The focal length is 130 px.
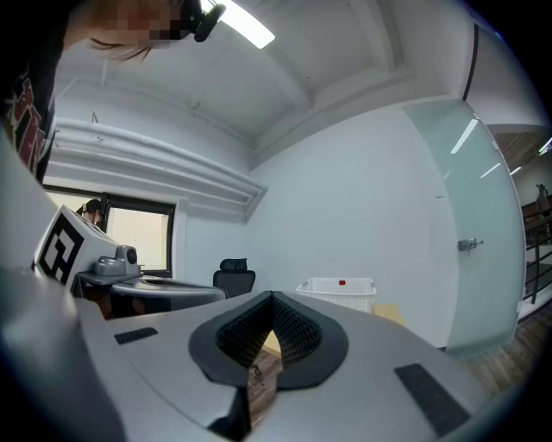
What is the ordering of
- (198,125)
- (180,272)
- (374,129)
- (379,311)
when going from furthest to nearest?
(198,125) → (180,272) → (374,129) → (379,311)

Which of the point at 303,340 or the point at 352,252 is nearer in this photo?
the point at 303,340

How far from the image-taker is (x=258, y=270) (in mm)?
1978

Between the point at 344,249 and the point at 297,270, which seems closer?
the point at 344,249

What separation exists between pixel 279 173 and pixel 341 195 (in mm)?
1019

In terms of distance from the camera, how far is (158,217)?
5.027ft

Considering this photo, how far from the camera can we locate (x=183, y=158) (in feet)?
3.775

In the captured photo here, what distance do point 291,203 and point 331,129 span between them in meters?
1.158

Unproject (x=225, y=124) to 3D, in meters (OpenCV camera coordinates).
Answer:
(-0.930, -1.935, 2.073)

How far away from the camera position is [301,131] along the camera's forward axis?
1.887 meters

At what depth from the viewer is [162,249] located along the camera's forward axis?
60.17 inches

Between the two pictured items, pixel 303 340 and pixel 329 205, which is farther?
pixel 329 205

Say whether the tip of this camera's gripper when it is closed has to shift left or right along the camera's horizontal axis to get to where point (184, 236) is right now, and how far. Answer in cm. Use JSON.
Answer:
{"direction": "left", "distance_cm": 117.2}

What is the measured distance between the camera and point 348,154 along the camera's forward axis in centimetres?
129.3

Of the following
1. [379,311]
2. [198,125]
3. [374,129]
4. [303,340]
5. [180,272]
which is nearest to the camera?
[303,340]

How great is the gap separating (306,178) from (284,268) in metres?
1.215

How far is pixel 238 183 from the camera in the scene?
178.6 cm

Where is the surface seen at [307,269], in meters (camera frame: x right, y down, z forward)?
(0.395, 0.524, 1.484)

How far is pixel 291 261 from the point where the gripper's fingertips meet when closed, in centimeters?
159.6

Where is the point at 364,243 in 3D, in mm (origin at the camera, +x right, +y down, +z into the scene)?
(882, 171, 1129)

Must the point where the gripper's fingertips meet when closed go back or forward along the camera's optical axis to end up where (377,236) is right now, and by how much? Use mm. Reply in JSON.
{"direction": "forward", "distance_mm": 950}

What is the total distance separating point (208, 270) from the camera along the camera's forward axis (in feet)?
5.572

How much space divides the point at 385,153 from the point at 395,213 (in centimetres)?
65.0

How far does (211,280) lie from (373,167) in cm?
246.4

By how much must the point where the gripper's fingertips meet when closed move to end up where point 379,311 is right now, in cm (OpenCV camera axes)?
(79.7, 59.2, 61.7)

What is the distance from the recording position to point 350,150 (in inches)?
50.13

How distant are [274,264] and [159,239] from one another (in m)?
1.693
